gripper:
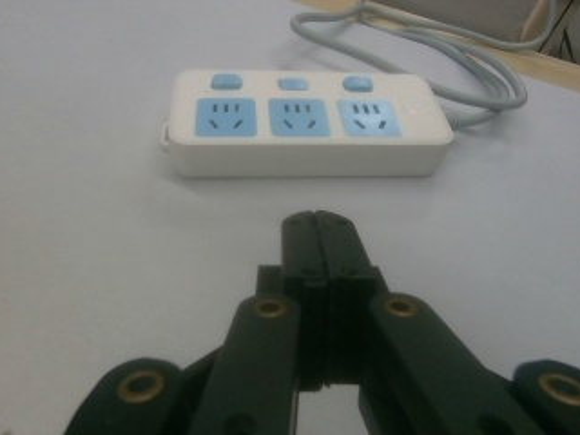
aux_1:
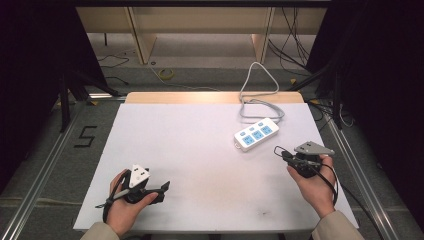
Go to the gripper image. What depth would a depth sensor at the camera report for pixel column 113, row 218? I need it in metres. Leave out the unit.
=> 0.211
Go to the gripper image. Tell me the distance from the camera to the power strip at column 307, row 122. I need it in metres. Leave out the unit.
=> 0.228
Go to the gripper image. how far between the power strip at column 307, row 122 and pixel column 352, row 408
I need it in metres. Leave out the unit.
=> 0.150
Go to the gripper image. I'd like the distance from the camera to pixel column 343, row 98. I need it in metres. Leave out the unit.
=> 0.246
